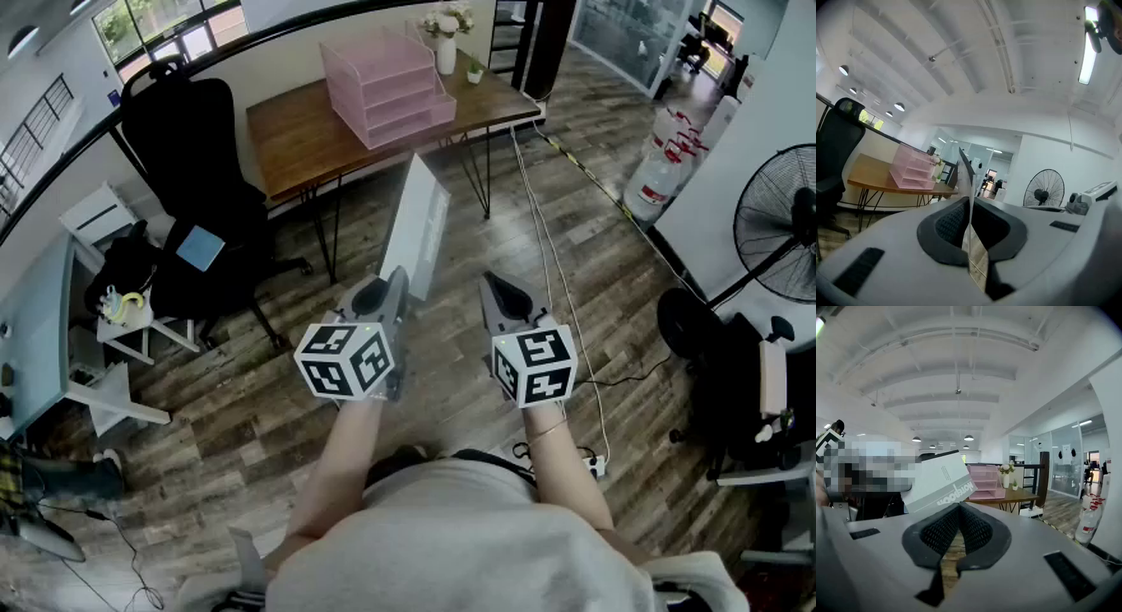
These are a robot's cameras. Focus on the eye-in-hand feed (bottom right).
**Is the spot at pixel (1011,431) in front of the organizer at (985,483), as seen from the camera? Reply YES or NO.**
NO

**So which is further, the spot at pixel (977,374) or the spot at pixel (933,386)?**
the spot at pixel (933,386)

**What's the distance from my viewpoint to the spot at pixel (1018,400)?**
2.10 meters

